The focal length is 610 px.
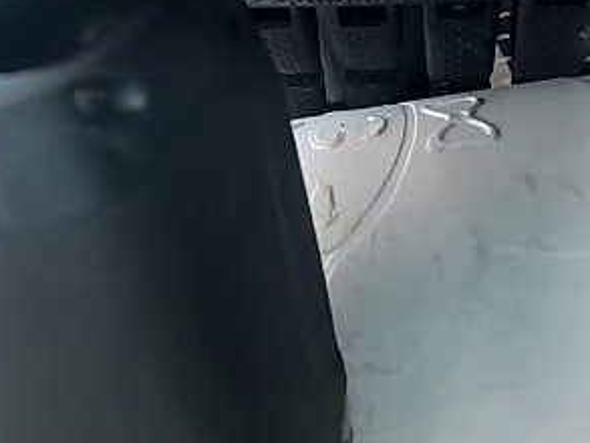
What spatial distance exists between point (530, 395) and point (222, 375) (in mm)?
49

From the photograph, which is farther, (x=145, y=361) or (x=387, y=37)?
(x=387, y=37)

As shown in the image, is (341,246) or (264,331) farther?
(341,246)

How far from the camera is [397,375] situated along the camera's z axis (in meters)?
0.082

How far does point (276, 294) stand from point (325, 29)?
0.203ft

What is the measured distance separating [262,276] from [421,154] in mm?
43

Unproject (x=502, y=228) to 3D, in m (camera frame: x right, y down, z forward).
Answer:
(0.030, 0.001, 0.084)

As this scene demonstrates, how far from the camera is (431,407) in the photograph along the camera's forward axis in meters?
0.082

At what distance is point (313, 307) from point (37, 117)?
3.5 cm

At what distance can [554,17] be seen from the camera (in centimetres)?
9.4

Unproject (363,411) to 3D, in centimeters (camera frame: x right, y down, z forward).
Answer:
(0.9, 2.5, 8.3)

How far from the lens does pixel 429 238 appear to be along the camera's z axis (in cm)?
8.4

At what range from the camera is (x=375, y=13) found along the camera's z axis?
0.323ft

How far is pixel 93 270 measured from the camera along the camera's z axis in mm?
46

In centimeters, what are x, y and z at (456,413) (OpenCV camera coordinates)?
(2.2, 2.6, 8.2)

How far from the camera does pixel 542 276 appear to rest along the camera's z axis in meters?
0.082

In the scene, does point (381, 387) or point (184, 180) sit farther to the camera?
point (381, 387)

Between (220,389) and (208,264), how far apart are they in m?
0.011

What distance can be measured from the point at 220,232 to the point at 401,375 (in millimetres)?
42

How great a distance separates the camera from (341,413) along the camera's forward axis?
78 millimetres

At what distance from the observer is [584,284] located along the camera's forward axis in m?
0.081
